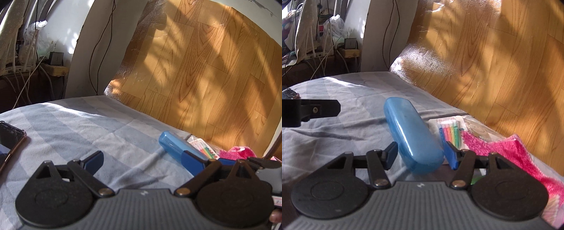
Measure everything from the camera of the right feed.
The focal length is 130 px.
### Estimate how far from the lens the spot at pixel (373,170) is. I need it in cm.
6.5 cm

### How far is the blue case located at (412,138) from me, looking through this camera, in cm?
13.7 cm

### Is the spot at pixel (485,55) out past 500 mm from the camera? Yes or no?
no

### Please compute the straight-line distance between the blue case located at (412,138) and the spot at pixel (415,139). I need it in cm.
0.3 cm

